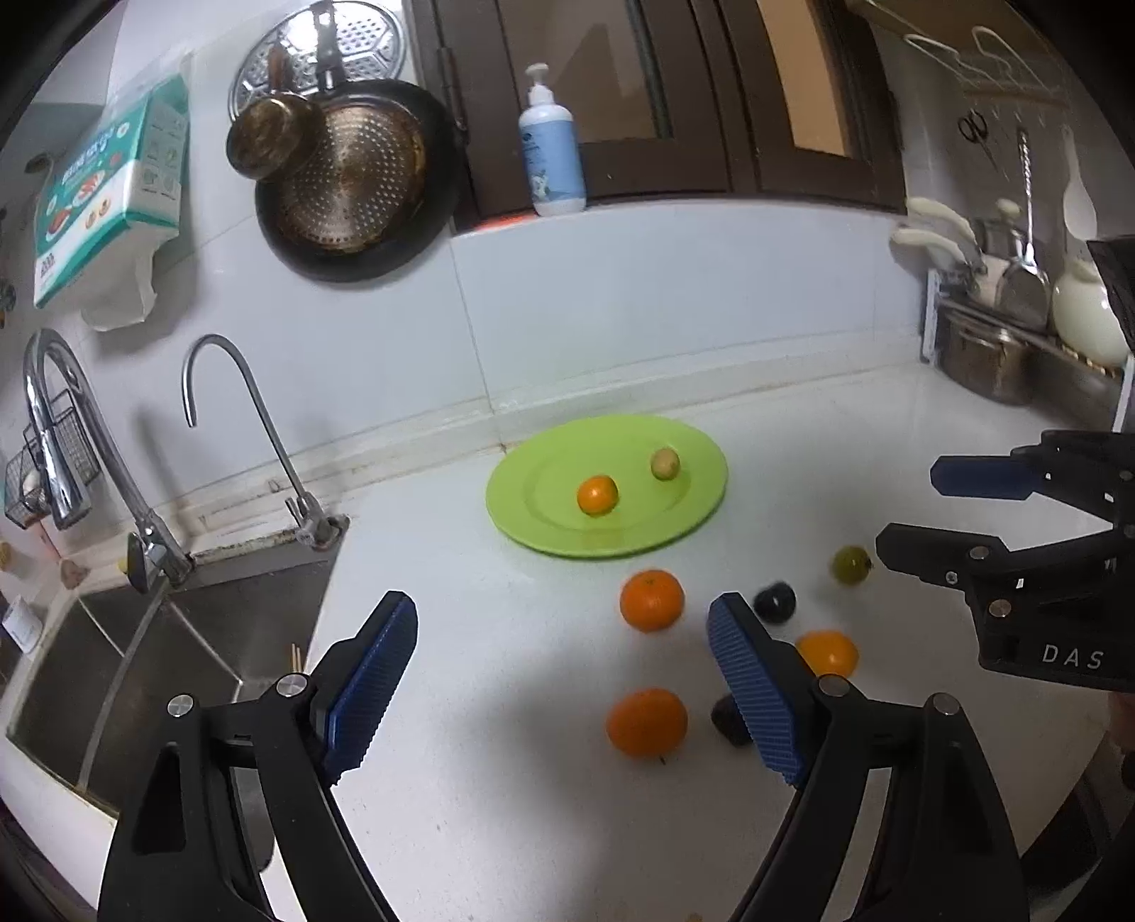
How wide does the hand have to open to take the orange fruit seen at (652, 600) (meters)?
0.039 m
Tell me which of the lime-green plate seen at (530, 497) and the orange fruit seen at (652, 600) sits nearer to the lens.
The orange fruit
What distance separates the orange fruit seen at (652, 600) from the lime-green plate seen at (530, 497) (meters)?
0.177 m
